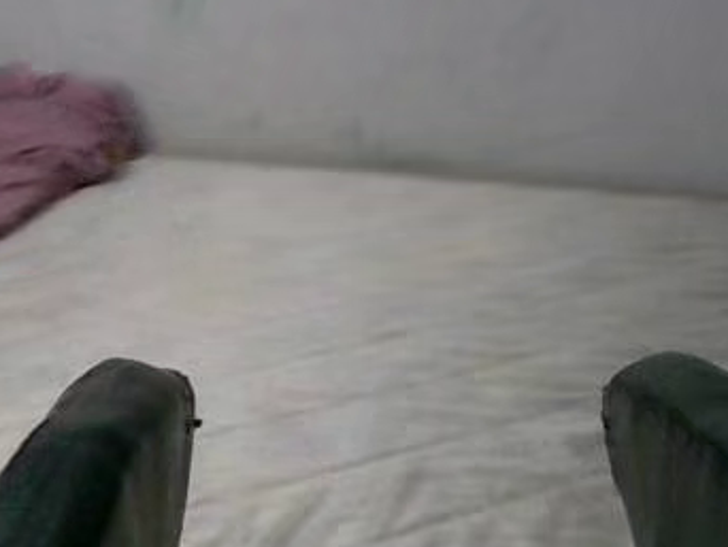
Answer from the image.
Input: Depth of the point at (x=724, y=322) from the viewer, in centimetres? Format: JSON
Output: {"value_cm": 88.7}
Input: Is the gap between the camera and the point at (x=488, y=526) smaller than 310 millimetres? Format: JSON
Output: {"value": false}
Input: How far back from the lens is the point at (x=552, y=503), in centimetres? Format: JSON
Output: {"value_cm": 66.5}
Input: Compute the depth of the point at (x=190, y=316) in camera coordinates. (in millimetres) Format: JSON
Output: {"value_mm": 979}
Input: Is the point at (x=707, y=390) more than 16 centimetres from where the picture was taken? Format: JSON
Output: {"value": false}
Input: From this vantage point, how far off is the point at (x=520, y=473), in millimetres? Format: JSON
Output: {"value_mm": 699}
